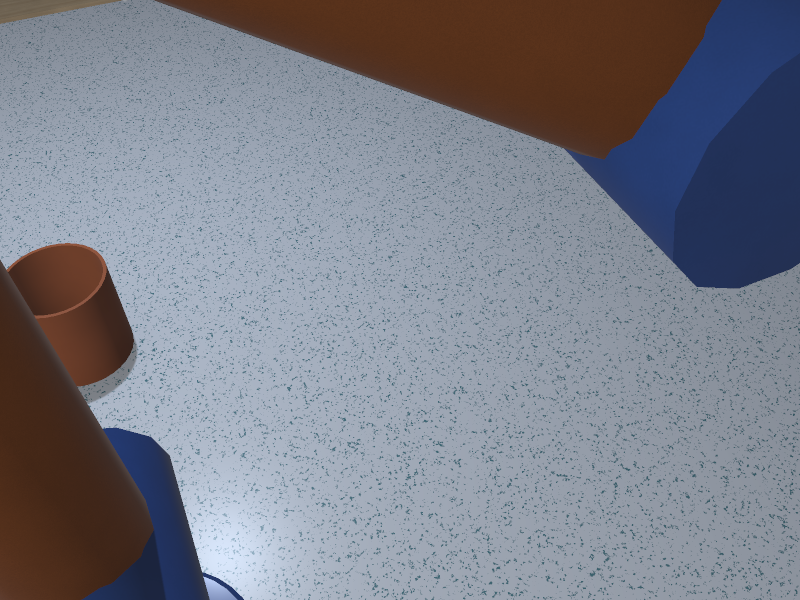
Quick sanity check: pixel (738, 423) more than 40 cm out from the camera? Yes or no? Yes.
I'm trying to tell which is farther from the camera, pixel (598, 209) or pixel (466, 466). Pixel (598, 209).
Of pixel (150, 141) and pixel (105, 253), which has the smaller depth? Pixel (105, 253).
What is the distance between the camera and pixel (669, 30), in cm? 22.7 cm.
